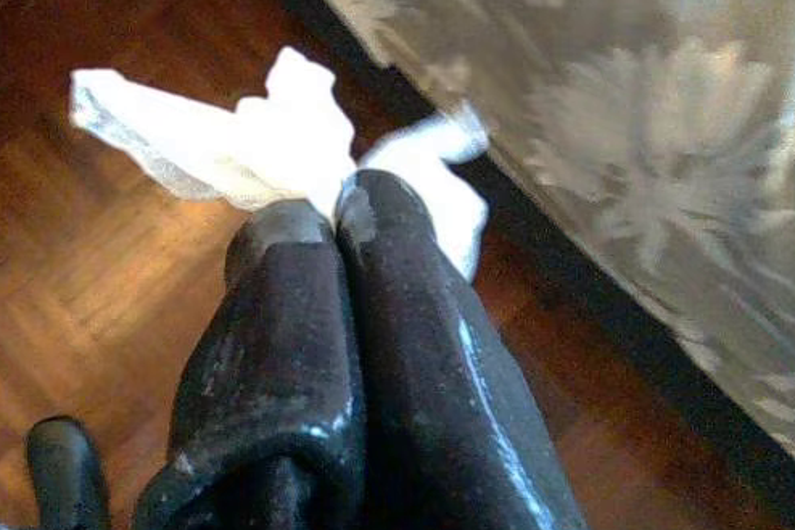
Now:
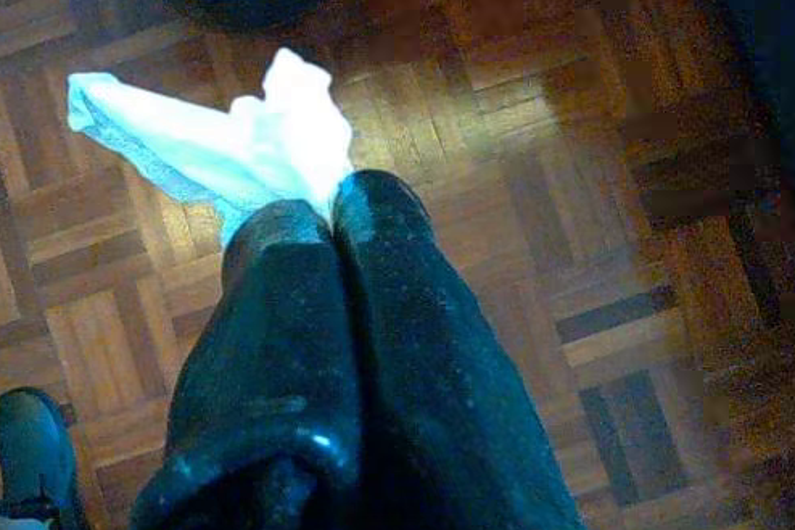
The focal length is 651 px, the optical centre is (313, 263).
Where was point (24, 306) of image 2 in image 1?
out of view
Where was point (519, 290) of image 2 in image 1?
[196, 296]
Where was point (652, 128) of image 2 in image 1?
hidden
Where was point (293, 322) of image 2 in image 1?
on the gripper
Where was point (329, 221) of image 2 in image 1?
moved
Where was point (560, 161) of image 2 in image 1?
hidden
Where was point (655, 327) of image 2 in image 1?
hidden
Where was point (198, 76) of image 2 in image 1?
out of view
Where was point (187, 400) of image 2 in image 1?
on the gripper
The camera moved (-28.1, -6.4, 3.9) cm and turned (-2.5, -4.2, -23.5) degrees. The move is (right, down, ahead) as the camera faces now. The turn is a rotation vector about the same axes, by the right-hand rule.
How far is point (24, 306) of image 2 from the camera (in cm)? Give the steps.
Match in image 1: out of view, so can't triangulate
Depth by eye ≈ 67.0 cm
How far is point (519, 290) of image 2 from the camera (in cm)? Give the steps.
Match in image 1: (196, 296)
Lens distortion: small
Without the rotation = (196, 296) rotated by (2.5, 4.2, 23.5) degrees = (246, 229)
Disparity in x = 246 − 519 = -273 px
Pixels from centre = 246 − 313 = -67 px
Depth = (focal length × move right − pixels from centre × move ahead) / disparity = (651 × (-28.1) − (-67) × 3.9) / (-273) = (-18293.1 − (-261.3)) / (-273) = -18031.8 / (-273) = 66.1 cm
